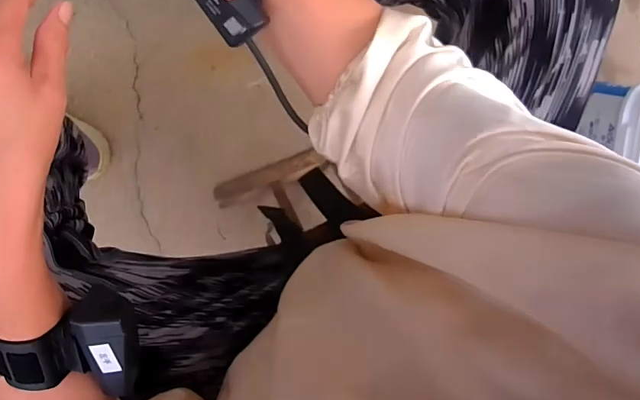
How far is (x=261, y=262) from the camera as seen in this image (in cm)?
45.4

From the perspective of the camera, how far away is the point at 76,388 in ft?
0.781

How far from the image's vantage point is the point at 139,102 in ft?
2.185

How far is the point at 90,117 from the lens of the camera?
0.655 meters

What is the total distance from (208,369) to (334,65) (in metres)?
0.274

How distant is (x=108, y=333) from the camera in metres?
0.226

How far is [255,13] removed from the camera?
286 millimetres

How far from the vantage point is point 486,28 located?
36.0 centimetres

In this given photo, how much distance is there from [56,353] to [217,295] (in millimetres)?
173

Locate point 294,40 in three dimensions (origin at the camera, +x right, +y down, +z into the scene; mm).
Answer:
(-16, -106, 302)

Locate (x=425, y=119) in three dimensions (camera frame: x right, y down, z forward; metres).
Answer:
(0.059, -0.043, 0.256)

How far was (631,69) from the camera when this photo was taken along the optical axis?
3.191ft

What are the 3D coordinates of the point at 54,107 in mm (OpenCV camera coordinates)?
(-129, -41, 200)

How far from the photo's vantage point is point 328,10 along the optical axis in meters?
0.287
